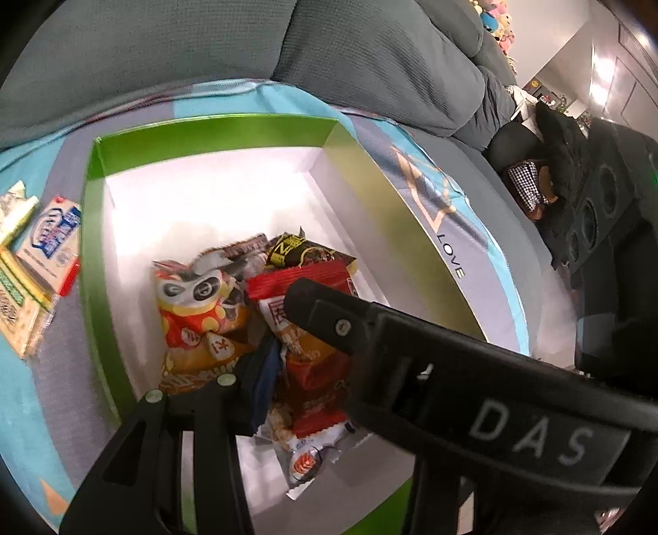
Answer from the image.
[request] At what distance from the camera does point x=144, y=322 appear?
A) 0.059 m
B) 0.028 m
C) 0.123 m
D) 0.258 m
[reply] C)
[request] Estimate the distance between the camera and point x=520, y=254.
A) 2.316 m
B) 0.487 m
C) 5.050 m
D) 1.062 m
[reply] B)
[request] Which is further off, point x=242, y=399 or point x=399, y=122?
A) point x=399, y=122
B) point x=242, y=399
[reply] A)
[request] Report the depth value at point x=195, y=120.
A) 0.067 m
B) 0.035 m
C) 0.129 m
D) 0.018 m
[reply] C)
[request] Point x=226, y=197 from point x=433, y=320, distance?
A) 0.191 m
B) 0.096 m
[reply] A)
[request] the depth at point x=226, y=197?
A) 0.048 m
B) 0.095 m
C) 0.373 m
D) 0.188 m
[reply] D)
[request] I need to know if point x=433, y=320 is closer than 0.24 m to the camera.
A) No
B) Yes
[reply] B)
[request] Calculate the distance from point x=144, y=322 to point x=520, y=254.
A) 0.689 m
B) 2.918 m
C) 6.003 m
D) 1.418 m
[reply] A)
